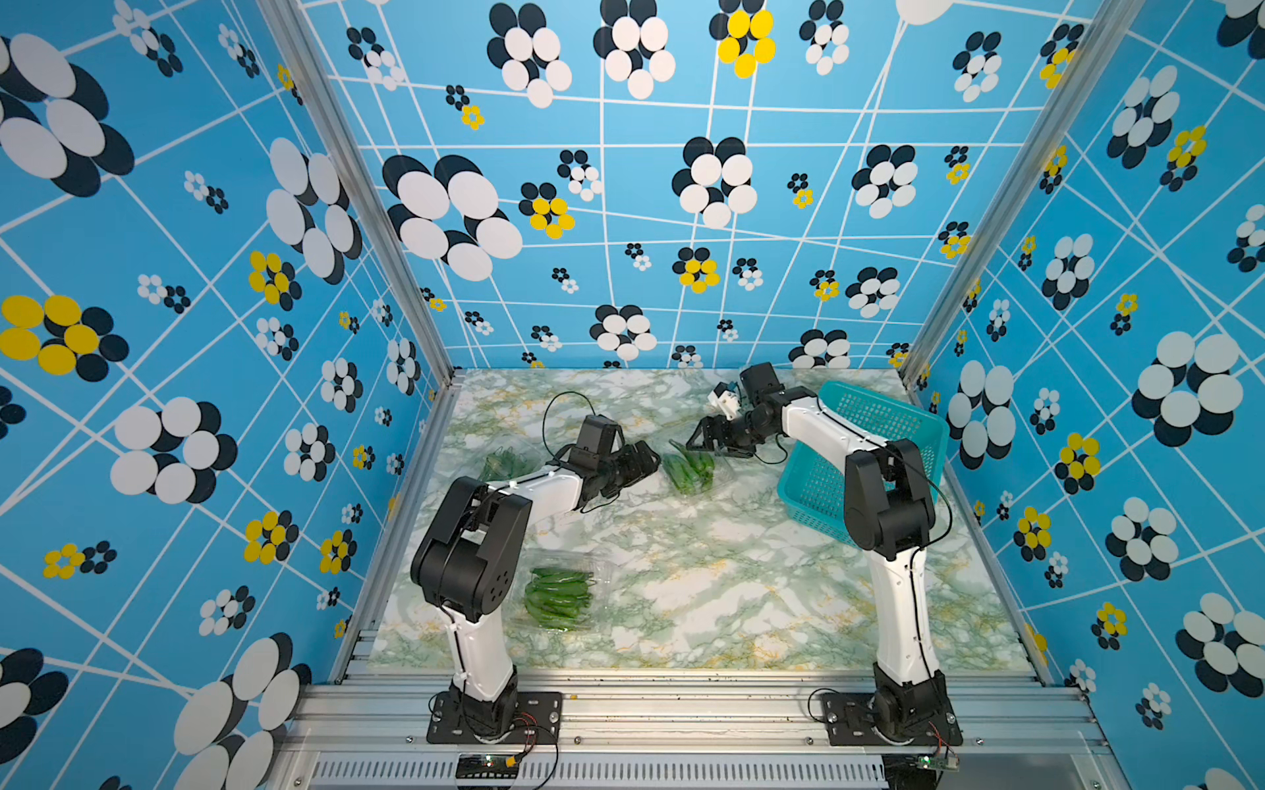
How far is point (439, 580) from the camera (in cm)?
50.2
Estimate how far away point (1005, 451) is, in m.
0.944
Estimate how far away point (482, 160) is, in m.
0.876
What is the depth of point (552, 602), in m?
0.826
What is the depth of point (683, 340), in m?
1.209
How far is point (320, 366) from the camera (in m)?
0.816
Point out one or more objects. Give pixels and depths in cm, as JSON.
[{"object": "circuit board", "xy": [900, 769], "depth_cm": 71.3}, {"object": "green circuit board", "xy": [467, 763], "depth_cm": 73.2}]
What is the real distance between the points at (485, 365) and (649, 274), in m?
0.503
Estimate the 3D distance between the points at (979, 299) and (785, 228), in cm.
43.9
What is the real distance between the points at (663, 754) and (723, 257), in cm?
90.5
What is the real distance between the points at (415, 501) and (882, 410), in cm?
101.2
